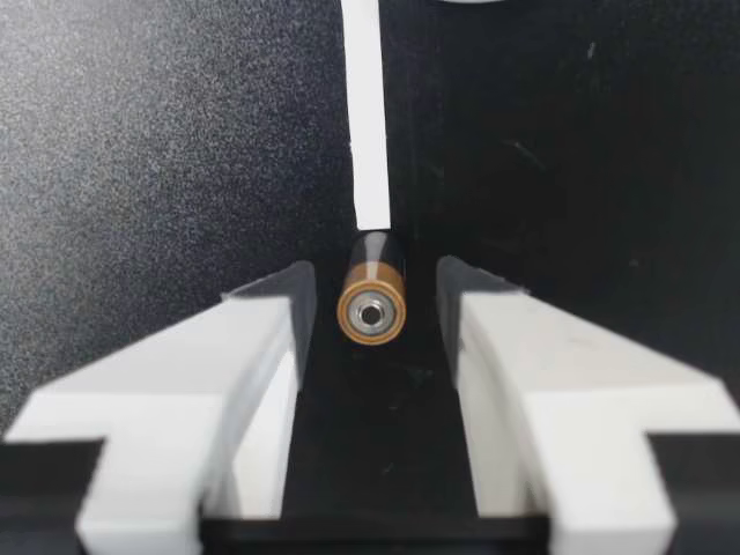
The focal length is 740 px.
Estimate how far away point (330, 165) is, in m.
0.187
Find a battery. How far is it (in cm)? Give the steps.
Position in the image: (371, 306)
Edges: (342, 288), (404, 288)
Apparent size = 404 - 342 = 62 px
Physical size ≈ 1.3 cm
Depth = focal length × physical size / apparent size = 740 × 1.3 / 62 = 15.5 cm
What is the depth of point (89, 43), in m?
0.181
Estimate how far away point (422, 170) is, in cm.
18.7
